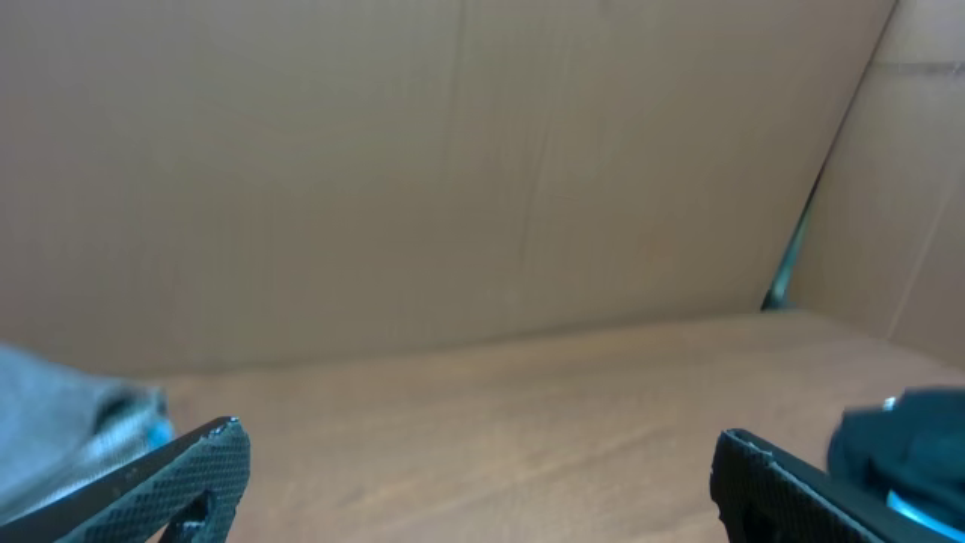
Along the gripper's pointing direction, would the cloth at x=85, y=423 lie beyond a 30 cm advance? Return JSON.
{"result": false}
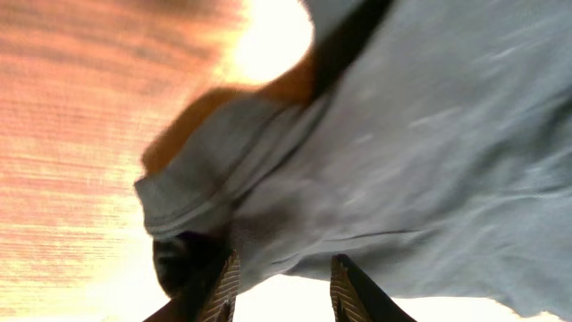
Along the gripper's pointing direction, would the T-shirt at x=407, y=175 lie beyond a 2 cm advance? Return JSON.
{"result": true}
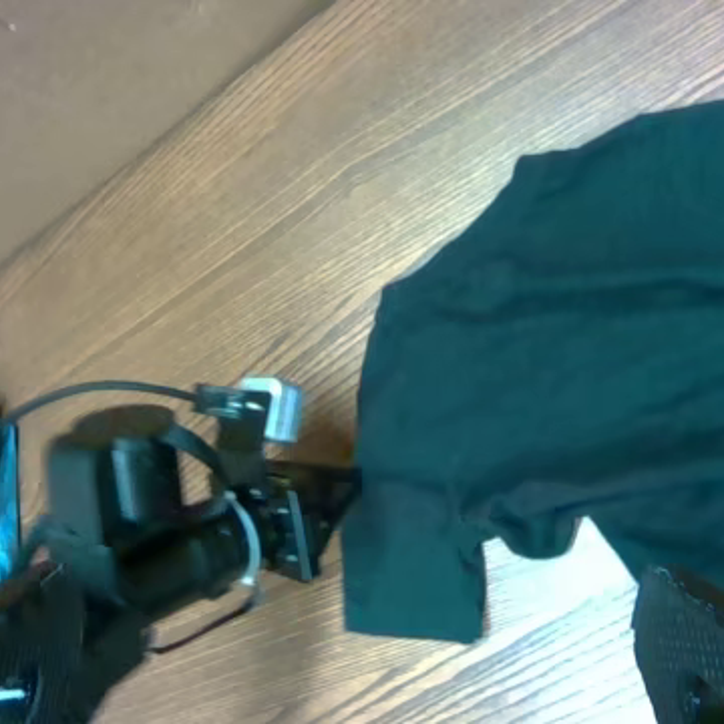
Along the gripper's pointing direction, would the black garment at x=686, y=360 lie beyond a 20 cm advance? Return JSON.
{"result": true}
